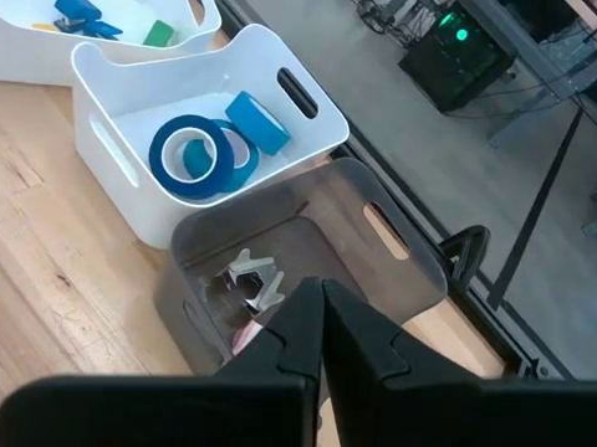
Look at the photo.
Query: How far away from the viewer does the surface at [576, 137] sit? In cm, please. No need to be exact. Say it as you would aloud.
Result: Three hundred eighty-three centimetres.
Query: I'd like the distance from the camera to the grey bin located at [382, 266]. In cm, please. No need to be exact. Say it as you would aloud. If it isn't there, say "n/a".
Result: Thirty-seven centimetres.
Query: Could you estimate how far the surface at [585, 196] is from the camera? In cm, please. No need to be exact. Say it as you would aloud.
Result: Three hundred twenty-five centimetres.
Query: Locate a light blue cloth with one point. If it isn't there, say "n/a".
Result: n/a
